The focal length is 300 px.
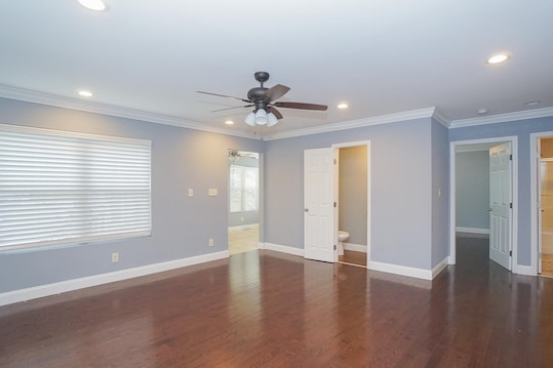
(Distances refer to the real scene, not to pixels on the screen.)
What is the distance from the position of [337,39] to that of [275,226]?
458cm

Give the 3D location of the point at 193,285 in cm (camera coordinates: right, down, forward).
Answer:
(-114, 141, 422)

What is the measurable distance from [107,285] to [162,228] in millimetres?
1090

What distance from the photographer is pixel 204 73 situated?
3.06m

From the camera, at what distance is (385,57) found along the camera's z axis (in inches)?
103

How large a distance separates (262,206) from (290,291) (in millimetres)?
2855

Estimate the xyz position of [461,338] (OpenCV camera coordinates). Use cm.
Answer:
(166, 139, 258)

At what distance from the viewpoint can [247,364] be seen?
90.7 inches

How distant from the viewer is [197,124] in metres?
5.36

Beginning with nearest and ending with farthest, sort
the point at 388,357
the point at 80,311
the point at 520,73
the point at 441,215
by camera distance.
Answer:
the point at 388,357
the point at 520,73
the point at 80,311
the point at 441,215

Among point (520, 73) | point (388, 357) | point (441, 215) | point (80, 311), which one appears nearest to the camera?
point (388, 357)

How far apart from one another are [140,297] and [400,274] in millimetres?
3666

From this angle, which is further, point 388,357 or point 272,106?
point 272,106

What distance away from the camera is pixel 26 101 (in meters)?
3.80

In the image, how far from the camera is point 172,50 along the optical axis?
2.60 meters

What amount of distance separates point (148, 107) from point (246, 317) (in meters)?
3.19

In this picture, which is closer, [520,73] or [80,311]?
[520,73]

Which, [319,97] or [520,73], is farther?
[319,97]

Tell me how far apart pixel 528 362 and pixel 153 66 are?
4056 millimetres

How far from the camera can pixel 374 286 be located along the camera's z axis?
13.2 ft

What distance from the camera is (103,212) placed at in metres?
4.40

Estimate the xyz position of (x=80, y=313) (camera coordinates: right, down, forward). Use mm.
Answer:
(-2100, 1394, 3361)

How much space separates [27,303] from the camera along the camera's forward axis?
3.65m
